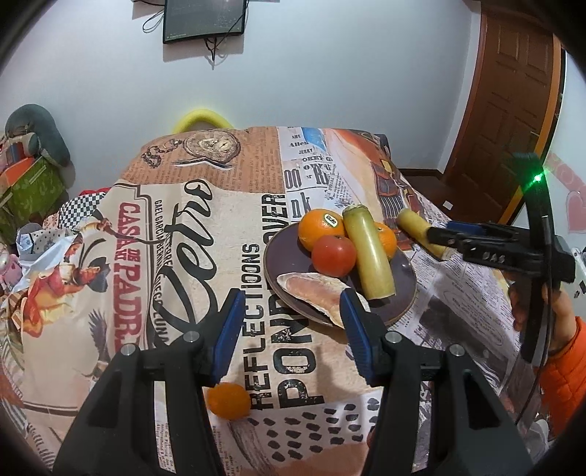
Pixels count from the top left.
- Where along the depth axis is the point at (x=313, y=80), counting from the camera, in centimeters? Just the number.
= 106
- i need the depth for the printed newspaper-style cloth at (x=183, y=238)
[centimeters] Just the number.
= 27
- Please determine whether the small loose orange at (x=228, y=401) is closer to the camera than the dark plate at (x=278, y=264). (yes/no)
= yes
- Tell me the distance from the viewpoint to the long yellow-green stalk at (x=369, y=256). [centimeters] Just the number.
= 23
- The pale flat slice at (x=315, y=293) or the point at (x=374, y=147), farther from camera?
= point at (x=374, y=147)
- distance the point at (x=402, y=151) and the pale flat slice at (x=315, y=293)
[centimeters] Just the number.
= 182
